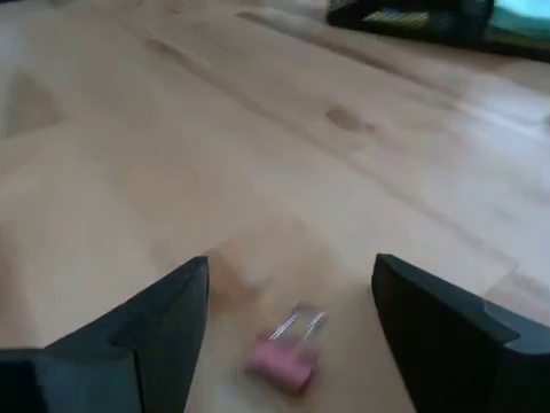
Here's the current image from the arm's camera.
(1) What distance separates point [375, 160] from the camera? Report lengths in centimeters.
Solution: 18.2
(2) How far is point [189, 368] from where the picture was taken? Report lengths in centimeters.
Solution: 8.4
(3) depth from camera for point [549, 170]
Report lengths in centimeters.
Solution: 17.4
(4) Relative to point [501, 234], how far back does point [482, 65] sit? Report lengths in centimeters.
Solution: 12.1
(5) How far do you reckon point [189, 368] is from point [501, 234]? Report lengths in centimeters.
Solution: 12.5
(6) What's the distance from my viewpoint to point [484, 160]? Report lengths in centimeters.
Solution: 18.0
